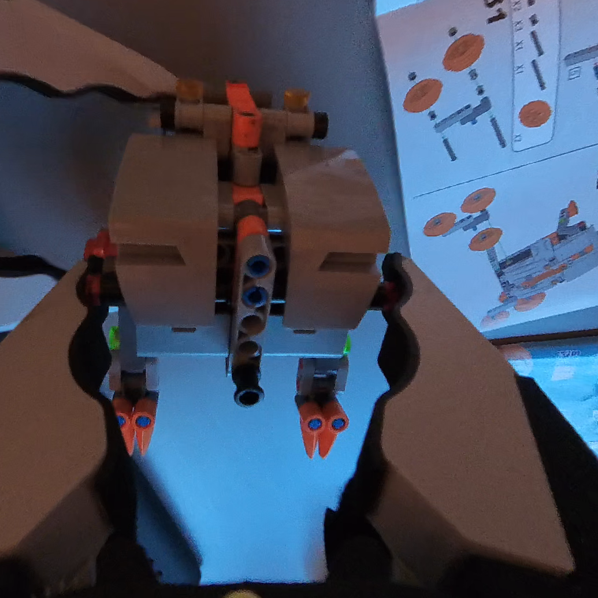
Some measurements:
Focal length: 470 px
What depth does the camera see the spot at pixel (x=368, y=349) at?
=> The depth at the spot at pixel (x=368, y=349) is 11.7 in.
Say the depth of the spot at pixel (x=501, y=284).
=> The spot at pixel (x=501, y=284) lies at roughly 10.9 in from the camera.
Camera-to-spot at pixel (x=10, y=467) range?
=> Looking through the camera, the spot at pixel (x=10, y=467) is about 2.6 in away.
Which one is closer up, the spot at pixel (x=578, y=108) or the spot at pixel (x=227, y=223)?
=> In this photo, of the spot at pixel (x=578, y=108) and the spot at pixel (x=227, y=223), the one closer to the camera is the spot at pixel (x=227, y=223).
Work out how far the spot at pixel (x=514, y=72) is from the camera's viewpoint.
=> The estimated depth of the spot at pixel (x=514, y=72) from the camera is 8.3 in.
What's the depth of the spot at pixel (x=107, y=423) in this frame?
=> As far as I can tell, the spot at pixel (x=107, y=423) is 3.0 in from the camera.
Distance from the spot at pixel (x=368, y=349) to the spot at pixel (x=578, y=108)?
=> Between the spot at pixel (x=578, y=108) and the spot at pixel (x=368, y=349), the distance is 6.3 in.
